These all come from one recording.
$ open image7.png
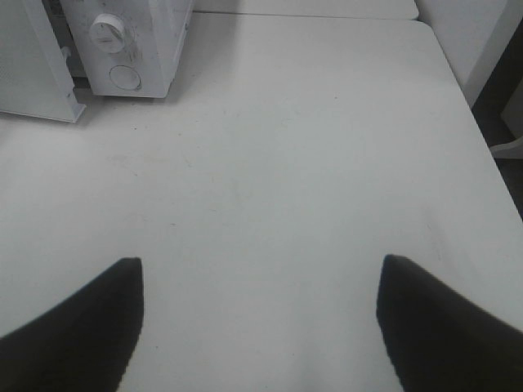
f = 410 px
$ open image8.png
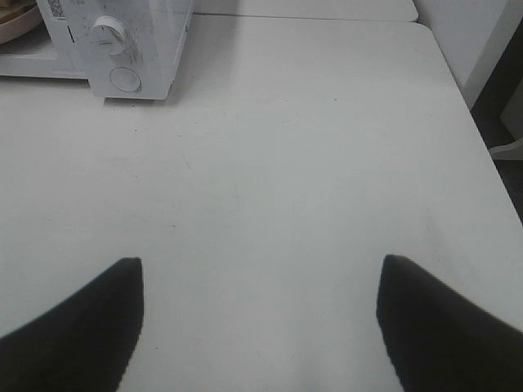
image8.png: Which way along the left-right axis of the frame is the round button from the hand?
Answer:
left
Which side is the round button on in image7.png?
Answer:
left
